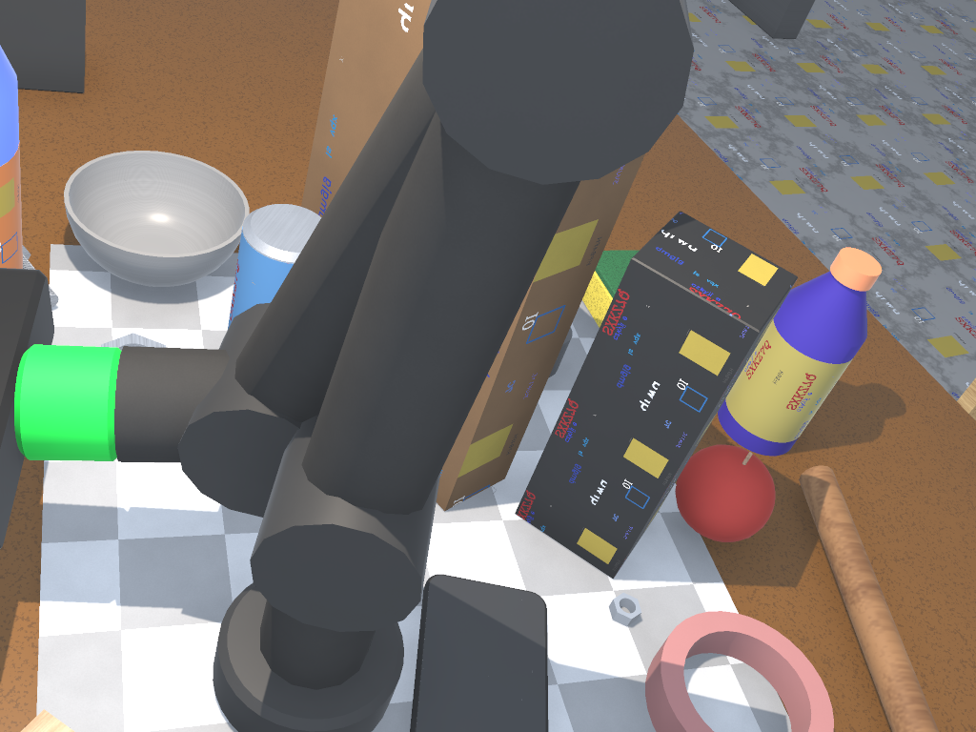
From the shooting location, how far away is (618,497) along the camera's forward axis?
61.2cm

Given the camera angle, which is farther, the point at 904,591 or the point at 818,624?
the point at 904,591

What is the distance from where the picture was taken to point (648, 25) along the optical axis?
0.26m

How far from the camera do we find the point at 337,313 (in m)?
0.39

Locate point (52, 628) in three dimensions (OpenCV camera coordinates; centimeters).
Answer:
(-21.9, 13.2, 52.6)

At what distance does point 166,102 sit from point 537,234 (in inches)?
26.19

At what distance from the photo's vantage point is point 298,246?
1.918 ft

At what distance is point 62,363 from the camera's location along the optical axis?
1.526 ft

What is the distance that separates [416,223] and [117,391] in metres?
0.20

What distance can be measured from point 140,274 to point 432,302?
0.40m

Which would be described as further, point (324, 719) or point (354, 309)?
point (324, 719)

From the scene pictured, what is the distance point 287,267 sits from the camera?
0.58 meters

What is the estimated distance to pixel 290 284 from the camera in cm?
41.2

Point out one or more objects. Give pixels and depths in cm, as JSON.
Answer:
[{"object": "bowl", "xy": [155, 215], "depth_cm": 76.5}, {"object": "bottle", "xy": [801, 356], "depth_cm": 71.5}]

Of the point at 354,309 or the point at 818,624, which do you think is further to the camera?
the point at 818,624

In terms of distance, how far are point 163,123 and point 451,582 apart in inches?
19.42

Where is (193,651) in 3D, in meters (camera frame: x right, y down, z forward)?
(-0.151, 0.147, 0.538)

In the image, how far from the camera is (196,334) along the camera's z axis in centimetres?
70.4
